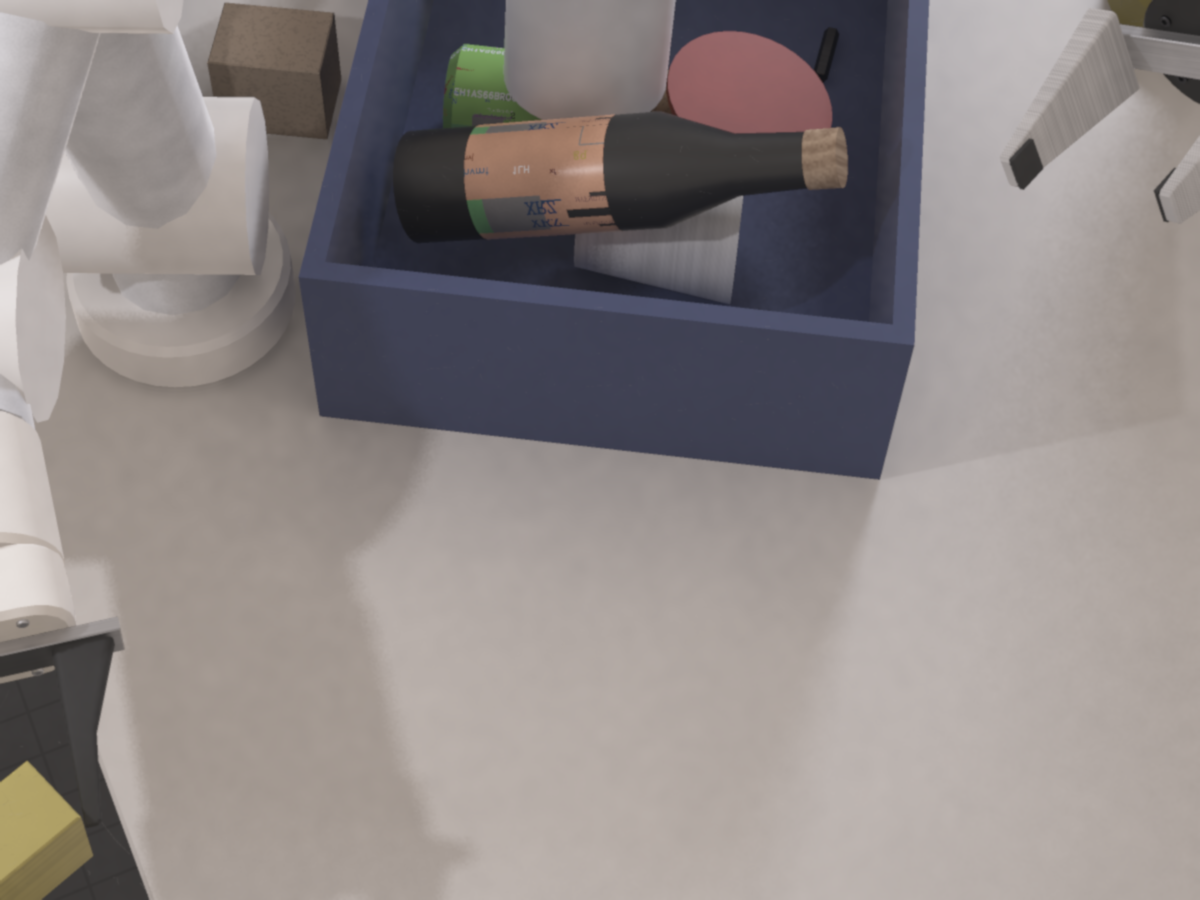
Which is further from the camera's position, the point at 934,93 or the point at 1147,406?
the point at 934,93

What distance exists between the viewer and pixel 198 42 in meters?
1.266

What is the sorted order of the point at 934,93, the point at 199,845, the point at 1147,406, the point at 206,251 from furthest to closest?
1. the point at 934,93
2. the point at 1147,406
3. the point at 206,251
4. the point at 199,845

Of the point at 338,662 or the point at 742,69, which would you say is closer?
the point at 338,662

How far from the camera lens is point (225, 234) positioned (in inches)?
41.00

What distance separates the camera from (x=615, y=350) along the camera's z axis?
3.402ft

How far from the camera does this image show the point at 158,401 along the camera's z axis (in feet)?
3.675

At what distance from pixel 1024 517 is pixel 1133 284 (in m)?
0.175

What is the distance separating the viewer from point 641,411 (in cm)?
107.8

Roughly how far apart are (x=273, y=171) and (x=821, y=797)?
488 millimetres

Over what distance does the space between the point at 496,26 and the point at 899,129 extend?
296 millimetres

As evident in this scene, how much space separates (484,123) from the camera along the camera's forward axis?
46.36 inches

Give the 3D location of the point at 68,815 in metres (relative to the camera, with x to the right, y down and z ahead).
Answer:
(-0.198, 0.136, 0.779)

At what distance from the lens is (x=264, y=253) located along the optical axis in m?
1.105

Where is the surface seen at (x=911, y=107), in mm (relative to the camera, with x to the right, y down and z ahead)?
(162, -178, 1090)

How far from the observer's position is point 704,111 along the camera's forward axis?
3.728ft

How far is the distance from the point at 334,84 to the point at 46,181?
0.388 m
